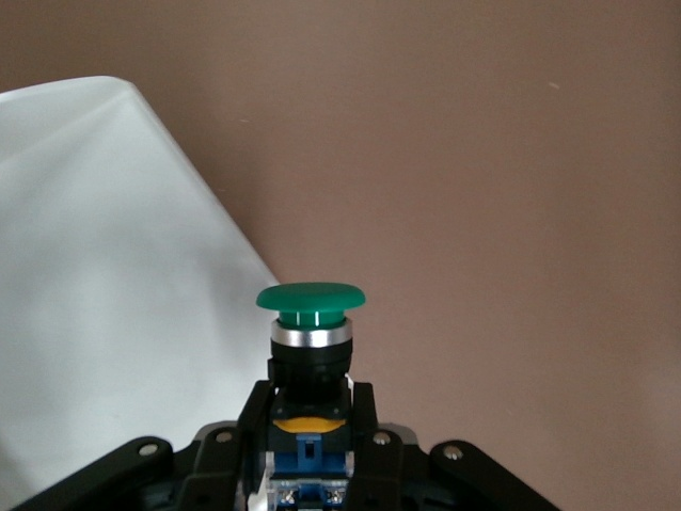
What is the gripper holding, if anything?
It appears to be holding a push button with a green mushroom-shaped top.
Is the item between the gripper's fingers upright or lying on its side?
Upright in the image
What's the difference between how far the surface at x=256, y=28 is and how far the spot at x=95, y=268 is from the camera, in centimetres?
9.5
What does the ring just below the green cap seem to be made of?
It seems to be made of shiny silver metal.
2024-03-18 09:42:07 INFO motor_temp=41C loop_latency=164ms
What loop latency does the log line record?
The log line records a loop latency of 164 ms.
